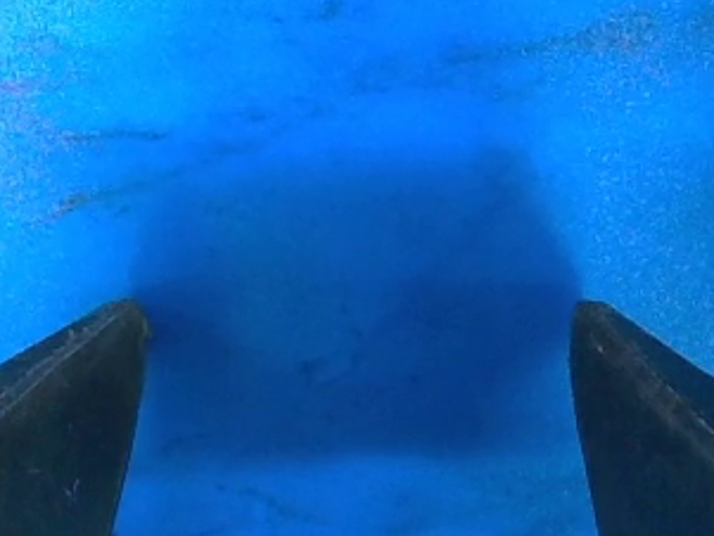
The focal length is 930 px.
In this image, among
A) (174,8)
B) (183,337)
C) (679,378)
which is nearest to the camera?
(679,378)

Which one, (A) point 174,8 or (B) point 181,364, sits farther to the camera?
(B) point 181,364

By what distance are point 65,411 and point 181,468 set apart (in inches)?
2.01

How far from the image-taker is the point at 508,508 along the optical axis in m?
0.170

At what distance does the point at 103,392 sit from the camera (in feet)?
0.434

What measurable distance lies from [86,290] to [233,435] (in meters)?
0.035

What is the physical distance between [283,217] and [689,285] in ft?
0.223

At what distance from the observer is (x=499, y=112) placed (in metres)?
0.141

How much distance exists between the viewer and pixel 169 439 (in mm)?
163

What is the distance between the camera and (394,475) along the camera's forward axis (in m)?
0.167

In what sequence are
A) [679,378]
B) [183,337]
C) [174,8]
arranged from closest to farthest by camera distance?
[679,378] → [174,8] → [183,337]

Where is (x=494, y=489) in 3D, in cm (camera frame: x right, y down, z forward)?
(2.5, 3.9, 16.8)

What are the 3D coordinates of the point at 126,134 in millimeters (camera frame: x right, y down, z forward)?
(-35, -20, 141)

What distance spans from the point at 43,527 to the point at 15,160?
0.058 m

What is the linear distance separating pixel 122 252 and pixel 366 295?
0.130 feet

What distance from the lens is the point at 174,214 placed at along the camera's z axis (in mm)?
147

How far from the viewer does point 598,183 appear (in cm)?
14.6

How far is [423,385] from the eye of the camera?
0.523 ft

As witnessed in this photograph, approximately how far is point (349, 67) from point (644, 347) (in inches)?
2.30

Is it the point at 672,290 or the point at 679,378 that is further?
the point at 672,290

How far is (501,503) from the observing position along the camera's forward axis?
0.169 metres

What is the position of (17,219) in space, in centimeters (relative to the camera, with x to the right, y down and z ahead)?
(-5.3, -0.8, 14.6)

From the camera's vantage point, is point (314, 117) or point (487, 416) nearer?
point (314, 117)
